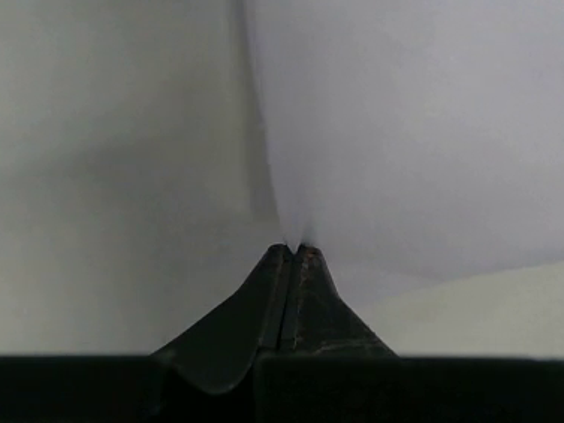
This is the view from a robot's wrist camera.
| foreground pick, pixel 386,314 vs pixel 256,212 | pixel 256,212 |
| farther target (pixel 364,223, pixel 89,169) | pixel 364,223 |
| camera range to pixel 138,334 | 168 millimeters |
